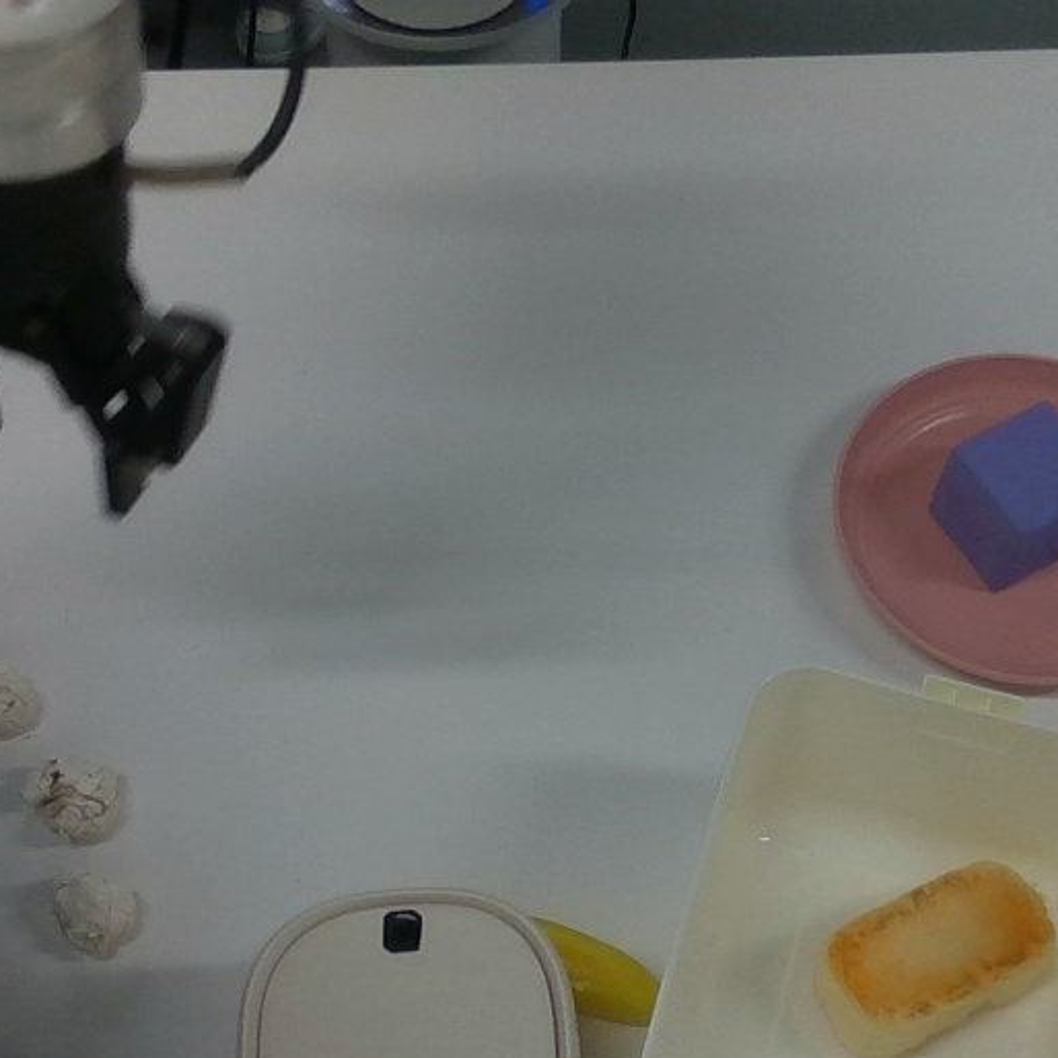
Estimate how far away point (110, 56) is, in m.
0.52
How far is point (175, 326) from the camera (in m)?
0.62
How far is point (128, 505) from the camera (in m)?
0.69
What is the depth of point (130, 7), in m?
0.53
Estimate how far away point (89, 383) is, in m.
0.65
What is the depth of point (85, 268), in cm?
58.6
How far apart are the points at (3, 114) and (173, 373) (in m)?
0.11
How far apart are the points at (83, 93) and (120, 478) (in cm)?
18.3
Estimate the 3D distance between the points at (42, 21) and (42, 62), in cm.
1.3
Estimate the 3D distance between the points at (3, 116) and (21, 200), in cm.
3.8
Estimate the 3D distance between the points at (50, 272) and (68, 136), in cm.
5.6
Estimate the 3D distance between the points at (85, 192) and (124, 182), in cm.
2.6
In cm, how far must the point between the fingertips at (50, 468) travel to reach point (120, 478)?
4.1
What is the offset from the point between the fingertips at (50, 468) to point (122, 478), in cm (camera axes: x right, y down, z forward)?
3.3, 0.7, -2.3
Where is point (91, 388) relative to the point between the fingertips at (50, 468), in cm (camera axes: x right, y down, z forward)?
3.4, -1.8, -7.0
